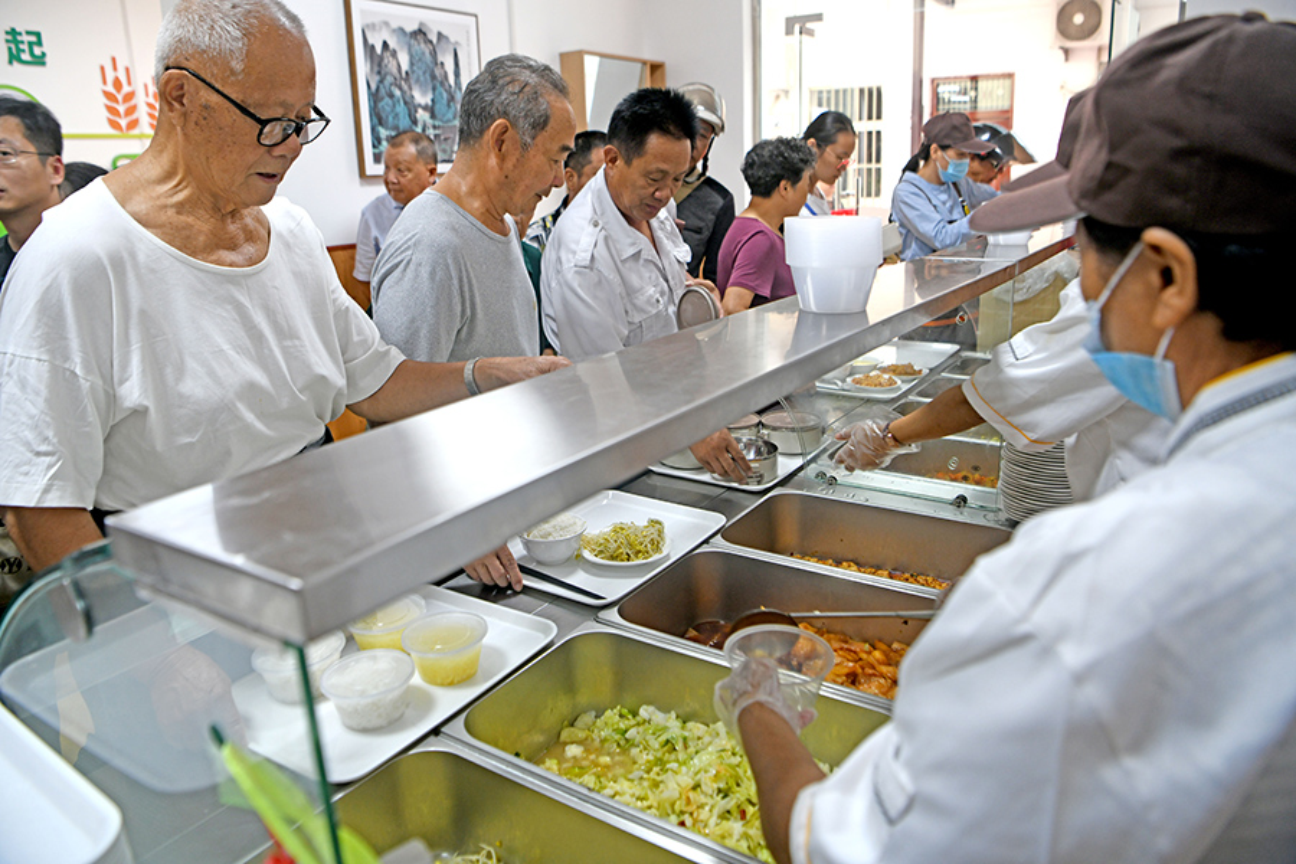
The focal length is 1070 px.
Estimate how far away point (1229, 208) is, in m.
0.708
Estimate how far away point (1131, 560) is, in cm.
67.5
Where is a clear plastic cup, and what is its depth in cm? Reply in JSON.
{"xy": [786, 657], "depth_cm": 107.4}
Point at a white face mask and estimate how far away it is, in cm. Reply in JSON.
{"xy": [1131, 366], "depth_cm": 77.7}
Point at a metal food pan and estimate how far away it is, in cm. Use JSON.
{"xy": [766, 589], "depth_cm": 147.6}
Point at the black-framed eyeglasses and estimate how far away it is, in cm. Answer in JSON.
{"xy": [271, 124], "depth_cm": 116.0}
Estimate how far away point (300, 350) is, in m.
1.276
